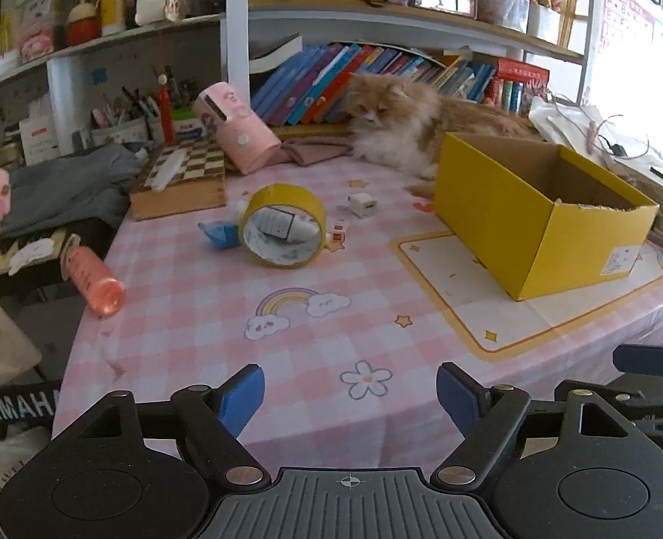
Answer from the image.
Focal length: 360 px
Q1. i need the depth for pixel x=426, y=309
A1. 33.6 centimeters

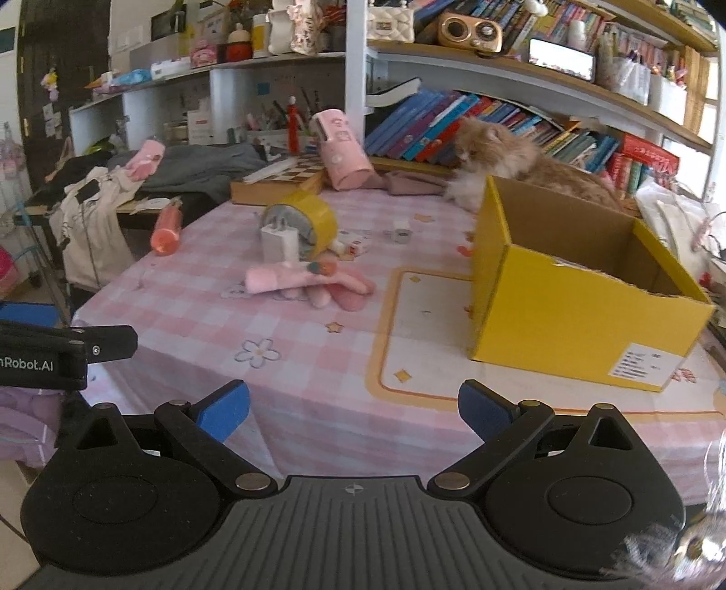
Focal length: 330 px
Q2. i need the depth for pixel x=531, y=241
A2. 40.4 centimeters

